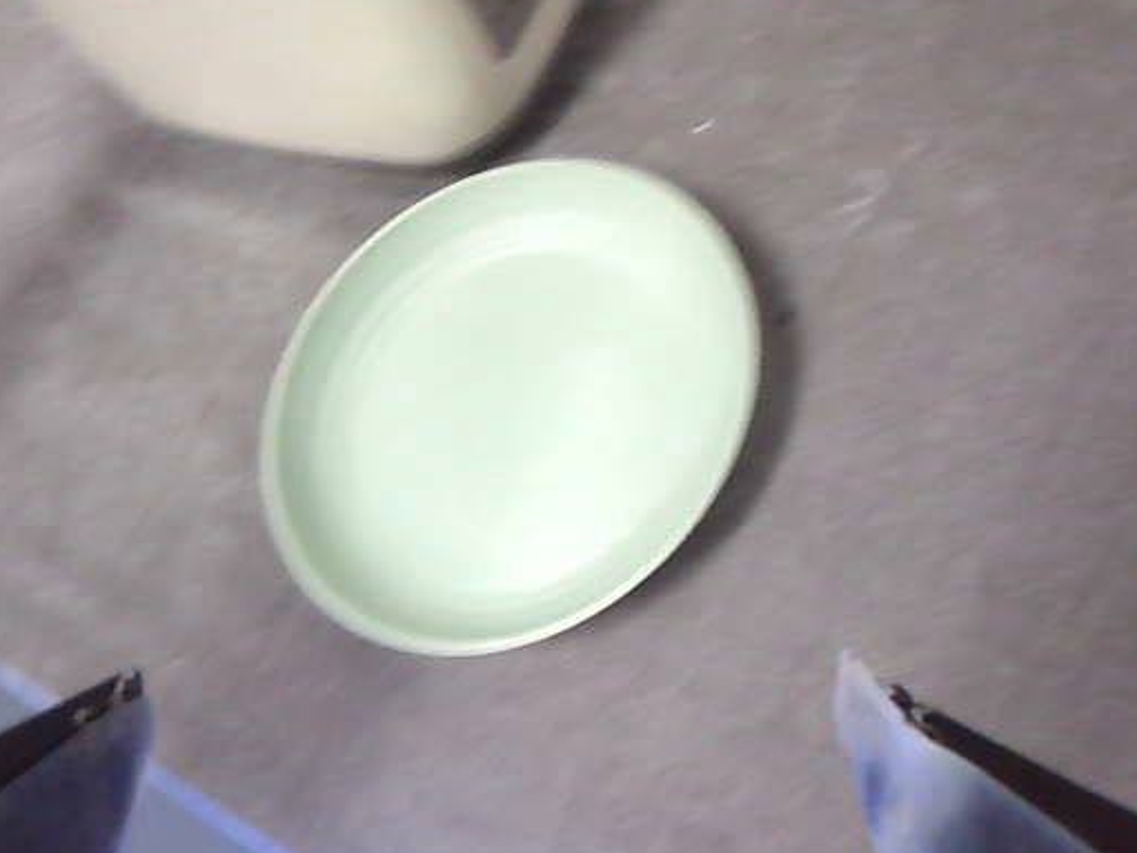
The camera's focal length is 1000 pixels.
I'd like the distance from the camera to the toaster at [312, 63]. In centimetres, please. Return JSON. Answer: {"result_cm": 39.1}
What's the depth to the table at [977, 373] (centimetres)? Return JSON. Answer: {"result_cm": 33.0}
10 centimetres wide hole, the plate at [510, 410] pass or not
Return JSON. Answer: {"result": false}
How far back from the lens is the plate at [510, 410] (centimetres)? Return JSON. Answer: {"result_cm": 39.3}
